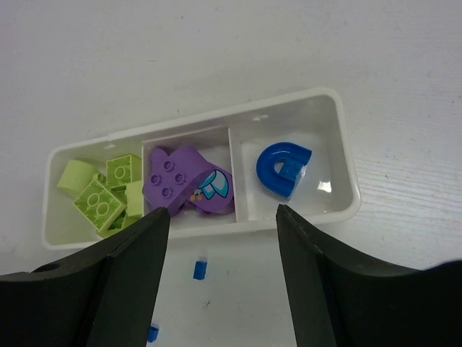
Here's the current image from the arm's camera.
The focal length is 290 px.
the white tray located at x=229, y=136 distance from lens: 243 millimeters.
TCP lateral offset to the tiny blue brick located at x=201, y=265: Left: 24 millimeters.
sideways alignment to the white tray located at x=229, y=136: Right: 4 millimeters.
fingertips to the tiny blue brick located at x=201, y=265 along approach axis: 24 millimeters.
